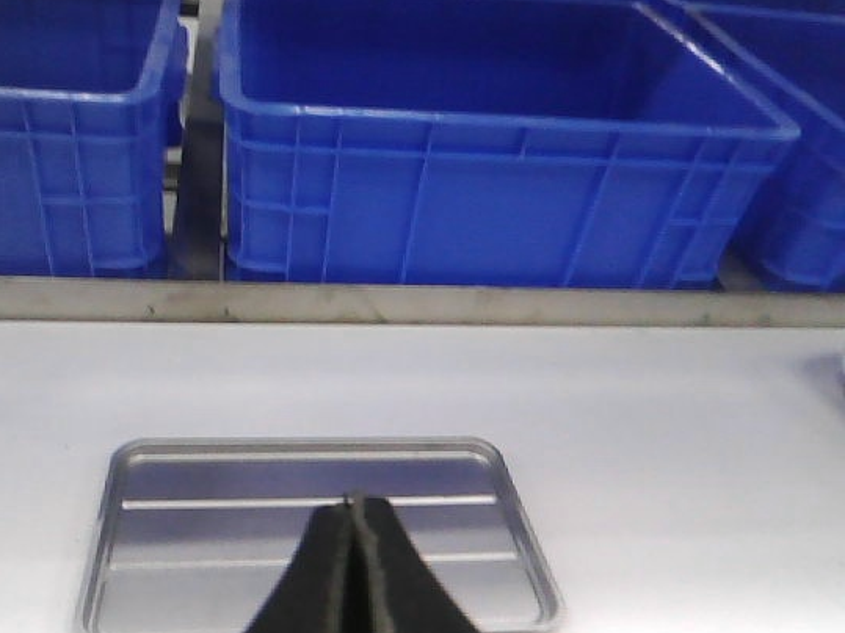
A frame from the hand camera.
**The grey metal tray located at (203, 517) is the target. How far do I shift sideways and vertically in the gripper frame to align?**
It's 80 millimeters left and 167 millimeters down.

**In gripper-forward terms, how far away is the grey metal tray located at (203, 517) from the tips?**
That'd be 272 millimeters.

